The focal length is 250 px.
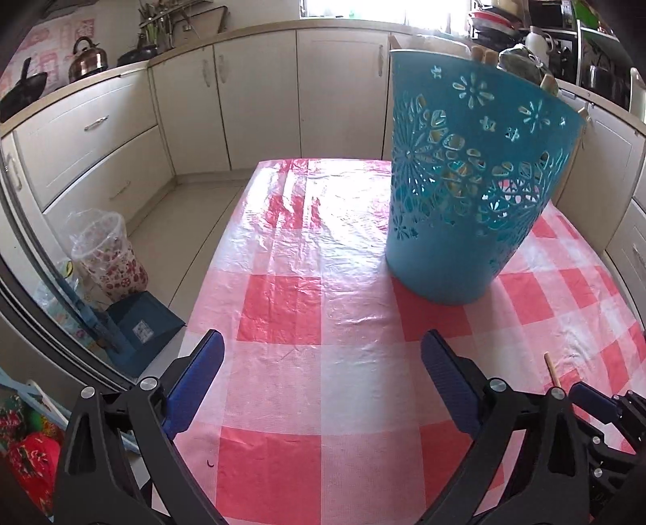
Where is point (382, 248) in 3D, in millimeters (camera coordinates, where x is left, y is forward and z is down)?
(-54, 217, -12)

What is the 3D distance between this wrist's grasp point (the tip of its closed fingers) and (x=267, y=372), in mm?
45

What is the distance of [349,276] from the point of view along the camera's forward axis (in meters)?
0.193

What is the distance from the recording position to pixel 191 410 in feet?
0.235

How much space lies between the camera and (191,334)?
0.148m

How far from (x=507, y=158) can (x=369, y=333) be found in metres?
0.132

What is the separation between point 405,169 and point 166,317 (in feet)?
2.485

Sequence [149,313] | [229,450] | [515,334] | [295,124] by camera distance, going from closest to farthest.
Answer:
[229,450], [515,334], [149,313], [295,124]

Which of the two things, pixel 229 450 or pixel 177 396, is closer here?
pixel 177 396

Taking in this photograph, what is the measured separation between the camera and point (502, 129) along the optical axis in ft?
0.245

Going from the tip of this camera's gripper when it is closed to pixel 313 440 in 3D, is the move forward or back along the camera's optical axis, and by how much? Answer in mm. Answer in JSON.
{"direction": "back", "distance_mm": 22}

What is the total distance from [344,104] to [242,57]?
0.502 metres

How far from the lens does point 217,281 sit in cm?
18.1

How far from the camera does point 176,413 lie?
6.1 cm

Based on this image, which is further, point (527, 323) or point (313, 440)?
point (527, 323)

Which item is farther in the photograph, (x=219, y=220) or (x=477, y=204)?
(x=219, y=220)

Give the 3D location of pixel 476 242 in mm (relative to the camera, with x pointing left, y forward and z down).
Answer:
(-90, 124, -11)

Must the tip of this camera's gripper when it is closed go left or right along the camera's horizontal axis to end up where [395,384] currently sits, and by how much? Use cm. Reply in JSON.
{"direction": "right", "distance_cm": 4.5}

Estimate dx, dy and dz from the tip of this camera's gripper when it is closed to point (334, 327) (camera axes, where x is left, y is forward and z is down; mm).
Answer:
(-9, 30, 9)

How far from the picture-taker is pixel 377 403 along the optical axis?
0.124m

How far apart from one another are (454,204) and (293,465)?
162 millimetres

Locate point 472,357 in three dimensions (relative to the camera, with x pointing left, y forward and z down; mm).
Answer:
(-105, 140, 66)

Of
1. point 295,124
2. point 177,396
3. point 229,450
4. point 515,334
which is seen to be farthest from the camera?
point 295,124

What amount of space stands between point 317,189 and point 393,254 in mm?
136

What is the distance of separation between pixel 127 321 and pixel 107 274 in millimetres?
167

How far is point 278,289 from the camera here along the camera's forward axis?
0.595 ft

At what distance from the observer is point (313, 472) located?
95mm
